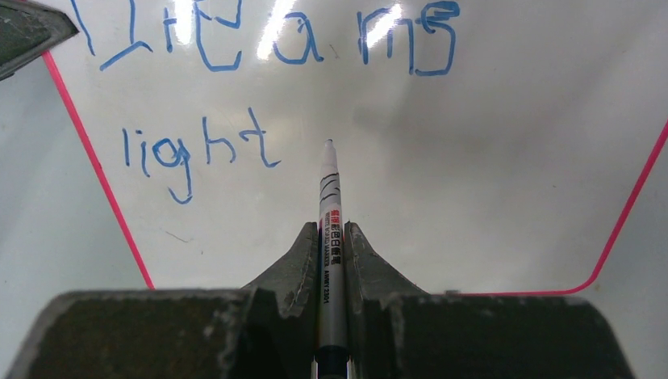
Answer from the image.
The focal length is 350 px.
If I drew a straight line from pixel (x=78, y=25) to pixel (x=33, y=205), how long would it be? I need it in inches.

7.5in

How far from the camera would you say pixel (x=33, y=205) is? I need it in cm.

About 30.9cm.

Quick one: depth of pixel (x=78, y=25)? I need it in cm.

I'd say 20.8cm.

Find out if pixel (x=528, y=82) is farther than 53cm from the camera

No

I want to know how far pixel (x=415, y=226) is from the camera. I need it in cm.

Close to 28.8cm.

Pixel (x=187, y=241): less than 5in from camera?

No

